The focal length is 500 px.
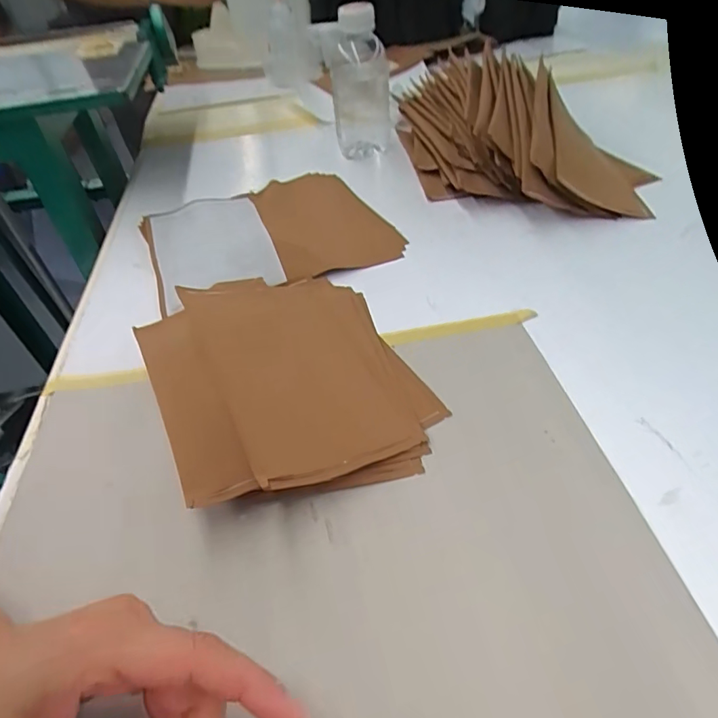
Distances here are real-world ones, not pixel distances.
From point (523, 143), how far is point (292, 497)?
39.1 centimetres

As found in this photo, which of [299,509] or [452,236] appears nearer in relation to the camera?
[299,509]

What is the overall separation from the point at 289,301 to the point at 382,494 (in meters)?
0.184

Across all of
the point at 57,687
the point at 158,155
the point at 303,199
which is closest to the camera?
the point at 57,687

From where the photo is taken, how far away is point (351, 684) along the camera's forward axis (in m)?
0.232

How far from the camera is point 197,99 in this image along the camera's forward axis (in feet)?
2.819

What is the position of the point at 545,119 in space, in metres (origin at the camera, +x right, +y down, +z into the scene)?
(0.189, -0.242, 0.503)

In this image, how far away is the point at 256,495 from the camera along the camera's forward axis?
0.295 metres

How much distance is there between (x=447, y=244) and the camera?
0.501 m

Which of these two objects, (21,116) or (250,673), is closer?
(250,673)

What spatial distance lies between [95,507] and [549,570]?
10.46 inches

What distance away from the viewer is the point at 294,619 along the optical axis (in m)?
0.253

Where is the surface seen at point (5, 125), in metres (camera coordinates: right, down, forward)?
(-0.357, -0.236, 0.502)

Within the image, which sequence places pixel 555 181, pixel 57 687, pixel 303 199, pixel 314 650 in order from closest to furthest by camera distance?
pixel 57 687 < pixel 314 650 < pixel 555 181 < pixel 303 199

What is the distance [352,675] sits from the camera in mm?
235

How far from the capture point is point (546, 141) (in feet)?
1.589

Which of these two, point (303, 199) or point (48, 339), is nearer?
point (303, 199)

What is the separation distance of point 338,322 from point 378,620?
214 millimetres

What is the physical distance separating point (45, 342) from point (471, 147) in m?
1.071

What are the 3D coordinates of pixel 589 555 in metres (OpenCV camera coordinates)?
(0.130, 0.111, 0.280)

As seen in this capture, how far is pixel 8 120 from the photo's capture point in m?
0.500

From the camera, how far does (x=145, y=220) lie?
0.551m

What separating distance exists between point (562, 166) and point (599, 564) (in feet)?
1.218
